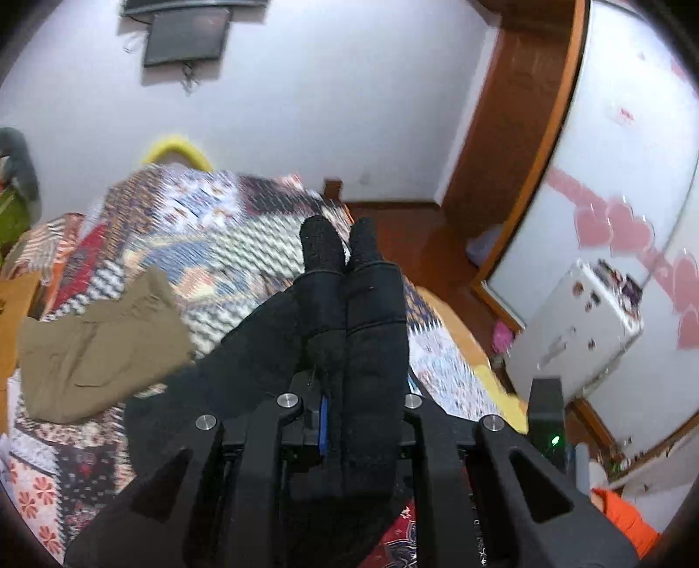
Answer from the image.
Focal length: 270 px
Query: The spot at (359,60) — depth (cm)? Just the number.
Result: 117.2
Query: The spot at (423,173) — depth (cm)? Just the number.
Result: 206.4
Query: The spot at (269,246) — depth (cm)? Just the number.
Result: 49.1
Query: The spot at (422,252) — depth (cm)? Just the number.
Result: 171.4
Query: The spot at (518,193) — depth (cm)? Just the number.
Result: 155.6
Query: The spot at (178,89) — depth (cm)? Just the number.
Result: 83.6
